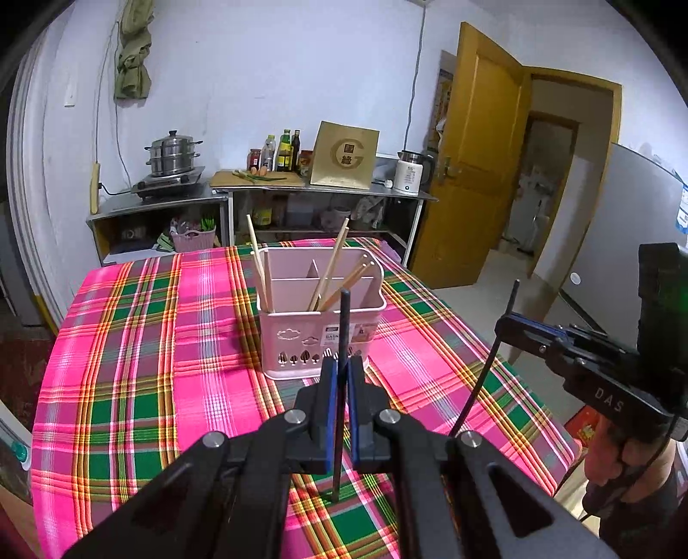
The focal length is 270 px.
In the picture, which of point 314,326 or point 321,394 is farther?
point 314,326

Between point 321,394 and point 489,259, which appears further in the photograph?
point 489,259

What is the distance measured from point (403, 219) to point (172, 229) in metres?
1.326

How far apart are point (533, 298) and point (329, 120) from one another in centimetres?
237.2

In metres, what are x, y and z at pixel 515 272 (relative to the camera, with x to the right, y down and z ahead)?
(2.034, -0.265, 2.566)

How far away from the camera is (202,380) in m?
0.296

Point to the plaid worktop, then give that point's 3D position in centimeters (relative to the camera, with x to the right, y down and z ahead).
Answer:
(142, 344), at (-30.1, 7.4, 31.6)

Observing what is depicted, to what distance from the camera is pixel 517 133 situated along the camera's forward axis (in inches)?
52.71

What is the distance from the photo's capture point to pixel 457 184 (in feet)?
4.721

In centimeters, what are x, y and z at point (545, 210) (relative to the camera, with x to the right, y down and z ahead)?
(313.2, -130.6, 297.1)

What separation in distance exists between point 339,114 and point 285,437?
1.691 meters

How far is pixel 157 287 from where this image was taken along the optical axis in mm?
428

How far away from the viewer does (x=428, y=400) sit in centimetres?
32.4

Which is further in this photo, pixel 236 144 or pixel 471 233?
pixel 471 233

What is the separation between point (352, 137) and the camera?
1.038 metres

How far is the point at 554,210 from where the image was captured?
2.069 m

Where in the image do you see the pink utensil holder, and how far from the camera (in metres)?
(320, 331), 0.295 metres

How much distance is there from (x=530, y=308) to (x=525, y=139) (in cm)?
216.2

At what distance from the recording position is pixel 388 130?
1466 mm
